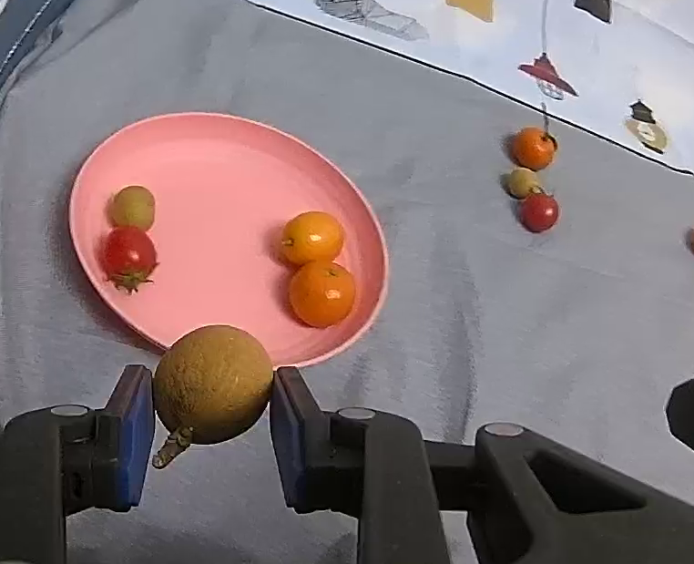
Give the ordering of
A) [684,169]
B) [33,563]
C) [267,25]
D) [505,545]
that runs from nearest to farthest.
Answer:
[33,563], [505,545], [267,25], [684,169]

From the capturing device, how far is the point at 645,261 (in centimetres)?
58.7

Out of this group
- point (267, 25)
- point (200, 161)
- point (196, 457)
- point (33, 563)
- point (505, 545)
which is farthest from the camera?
point (267, 25)

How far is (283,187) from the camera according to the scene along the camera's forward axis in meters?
0.457

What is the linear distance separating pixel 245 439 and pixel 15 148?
224 millimetres

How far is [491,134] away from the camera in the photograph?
0.614m

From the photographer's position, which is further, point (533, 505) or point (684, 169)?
point (684, 169)

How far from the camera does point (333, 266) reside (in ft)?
1.316

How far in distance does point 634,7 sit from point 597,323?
493 mm

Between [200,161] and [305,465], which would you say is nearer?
[305,465]

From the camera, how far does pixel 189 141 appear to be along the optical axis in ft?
1.457

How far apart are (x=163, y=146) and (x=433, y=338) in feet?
0.715

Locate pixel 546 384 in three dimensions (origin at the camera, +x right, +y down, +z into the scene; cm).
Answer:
(13.9, 7.1, 45.1)

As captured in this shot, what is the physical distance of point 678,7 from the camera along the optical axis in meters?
0.772

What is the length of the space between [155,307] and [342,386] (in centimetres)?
11.7

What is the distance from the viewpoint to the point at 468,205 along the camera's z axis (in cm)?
53.9

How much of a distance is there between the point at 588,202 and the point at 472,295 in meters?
0.211

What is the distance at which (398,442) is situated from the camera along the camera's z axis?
0.326 ft

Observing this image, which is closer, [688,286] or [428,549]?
[428,549]

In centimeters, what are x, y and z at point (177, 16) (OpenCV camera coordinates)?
(-14.0, -22.5, 53.3)

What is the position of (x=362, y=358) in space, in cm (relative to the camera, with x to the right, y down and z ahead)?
(1.0, 4.6, 41.1)

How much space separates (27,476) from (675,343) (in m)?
0.562

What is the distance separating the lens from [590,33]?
2.517ft
